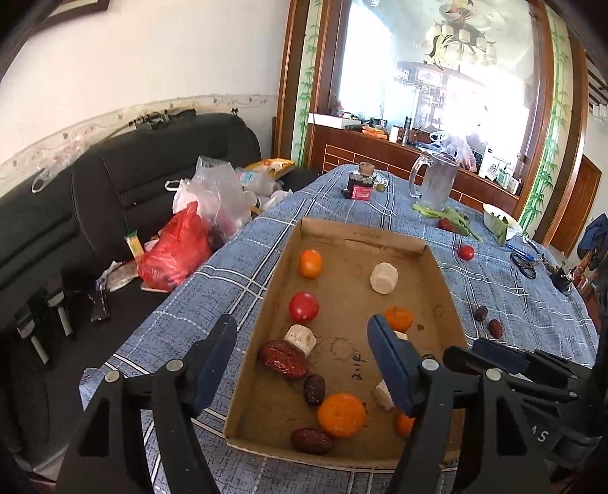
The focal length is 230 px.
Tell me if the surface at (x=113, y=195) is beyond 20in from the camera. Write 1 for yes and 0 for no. 1
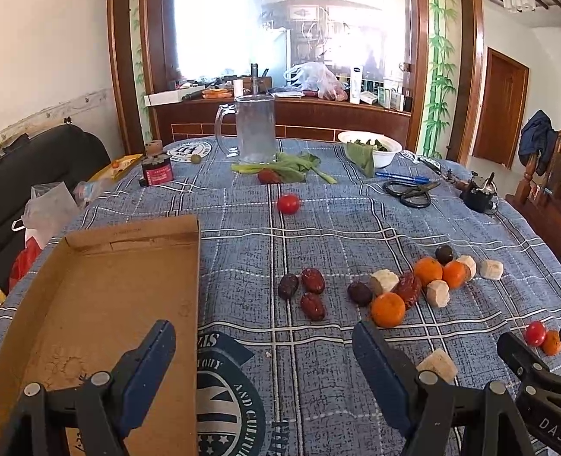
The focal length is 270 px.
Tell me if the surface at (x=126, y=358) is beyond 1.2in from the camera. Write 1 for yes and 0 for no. 1
